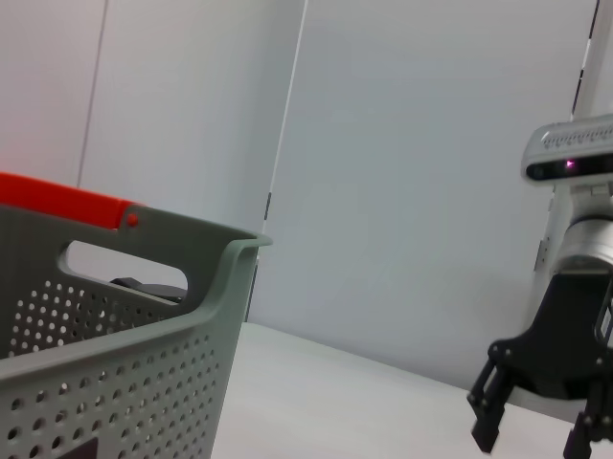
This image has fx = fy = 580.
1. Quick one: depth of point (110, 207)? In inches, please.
about 17in
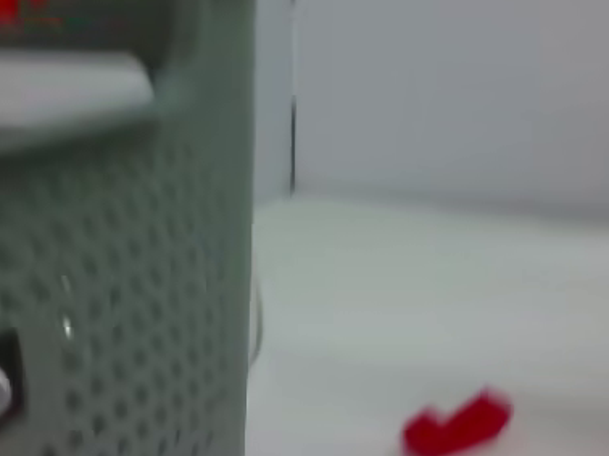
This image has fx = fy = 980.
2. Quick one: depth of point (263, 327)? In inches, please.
about 22in
